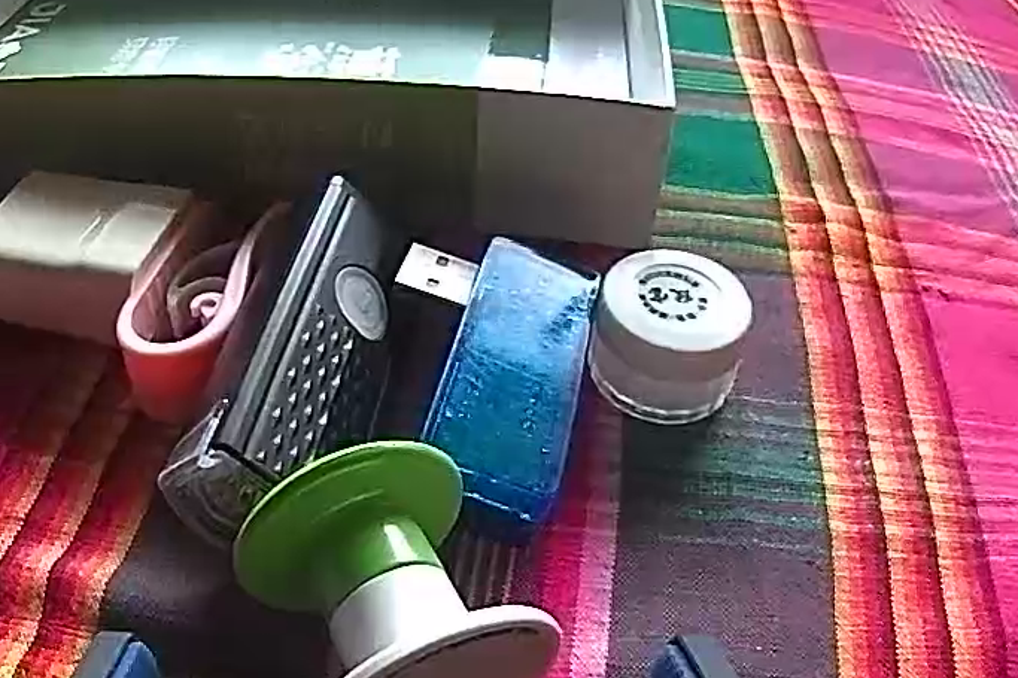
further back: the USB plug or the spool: the USB plug
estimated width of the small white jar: 0.026 m
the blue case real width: 0.022 m
